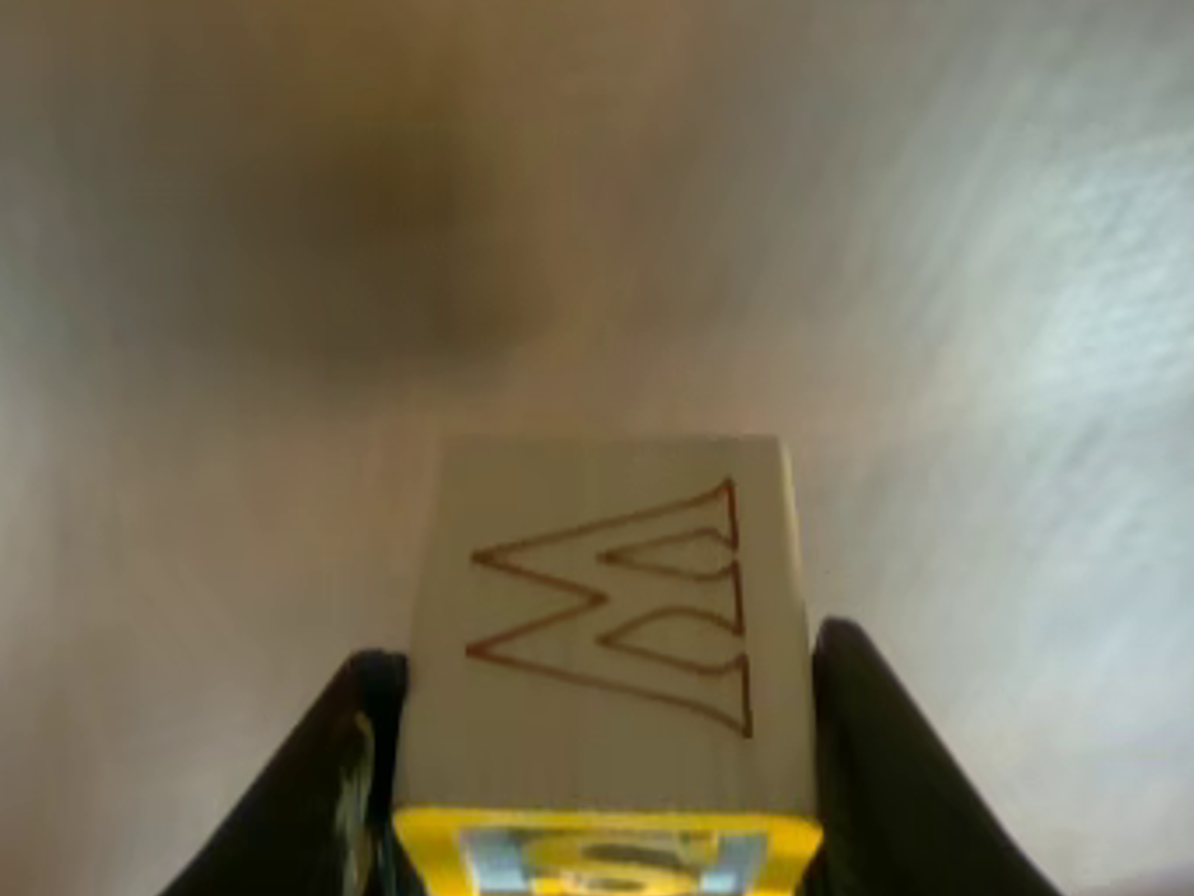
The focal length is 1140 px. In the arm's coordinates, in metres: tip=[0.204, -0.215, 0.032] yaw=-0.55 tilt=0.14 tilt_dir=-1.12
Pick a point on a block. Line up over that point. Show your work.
Block: pixel (604, 729)
Spot straight below the gripper: (567, 708)
Offset right in the image: about 0.002 m
Offset up in the image: about 0.013 m
Image right, in the arm's axes = (cos(yaw), sin(yaw)) = (cos(-0.55), sin(-0.55)) = (0.853, -0.523)
Image up, in the arm's axes = (-sin(yaw), cos(yaw)) = (0.523, 0.853)
Move = offset right * image right + offset up * image up = 0.002 * (0.853, -0.523) + 0.013 * (0.523, 0.853) = (0.009, 0.010) m
Target = tip + move = (0.204, -0.215) + (0.009, 0.010) = (0.213, -0.205) m
Distance to move = sqrt(0.009^2 + 0.010^2) = 0.013 m
Lined up already (within 0.02 m)? 0.013 < 0.02, so yes
